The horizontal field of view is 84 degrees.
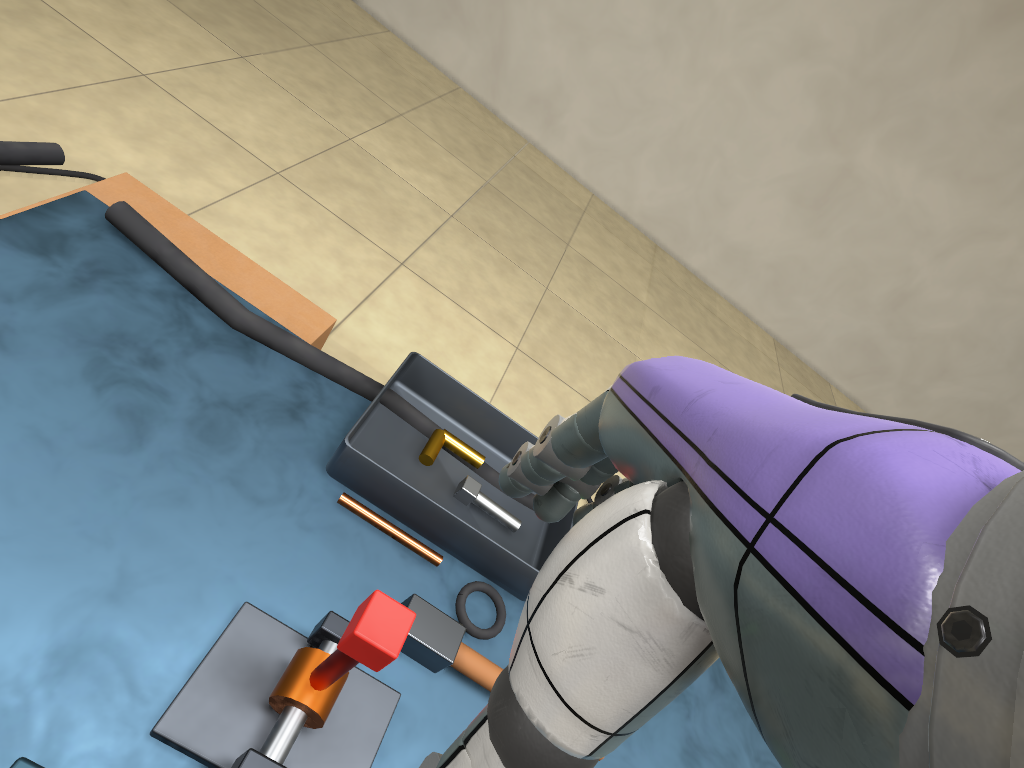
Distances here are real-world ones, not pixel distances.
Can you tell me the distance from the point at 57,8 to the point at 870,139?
419.2 centimetres

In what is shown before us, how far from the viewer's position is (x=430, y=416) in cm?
69.7

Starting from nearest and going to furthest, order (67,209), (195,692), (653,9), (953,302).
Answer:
(195,692) < (67,209) < (653,9) < (953,302)

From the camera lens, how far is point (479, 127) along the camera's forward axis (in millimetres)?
3738

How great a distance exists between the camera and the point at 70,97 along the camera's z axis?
1.908 metres

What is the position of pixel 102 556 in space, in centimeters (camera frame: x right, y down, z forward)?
(-31.0, 13.0, 42.9)

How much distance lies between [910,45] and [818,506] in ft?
14.216

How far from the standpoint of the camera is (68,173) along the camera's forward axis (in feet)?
5.586

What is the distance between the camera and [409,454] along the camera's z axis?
0.644m

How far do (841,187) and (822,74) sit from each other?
0.716 meters

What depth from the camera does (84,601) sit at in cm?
40.7

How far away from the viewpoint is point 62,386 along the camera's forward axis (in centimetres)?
48.7

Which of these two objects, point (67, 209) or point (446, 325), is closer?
point (67, 209)

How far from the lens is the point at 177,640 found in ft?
1.387

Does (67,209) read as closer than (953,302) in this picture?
Yes

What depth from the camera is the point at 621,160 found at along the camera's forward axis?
398.9cm

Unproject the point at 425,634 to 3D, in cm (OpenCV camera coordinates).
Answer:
(-7.5, 21.8, 49.3)

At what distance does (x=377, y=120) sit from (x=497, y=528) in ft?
9.584

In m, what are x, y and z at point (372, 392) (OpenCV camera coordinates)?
(-0.162, 0.010, 0.660)

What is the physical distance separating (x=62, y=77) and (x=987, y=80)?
176.70 inches

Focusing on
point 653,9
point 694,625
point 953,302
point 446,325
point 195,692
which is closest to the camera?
point 694,625

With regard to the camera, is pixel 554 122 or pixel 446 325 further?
pixel 554 122

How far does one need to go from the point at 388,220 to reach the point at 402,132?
875 mm
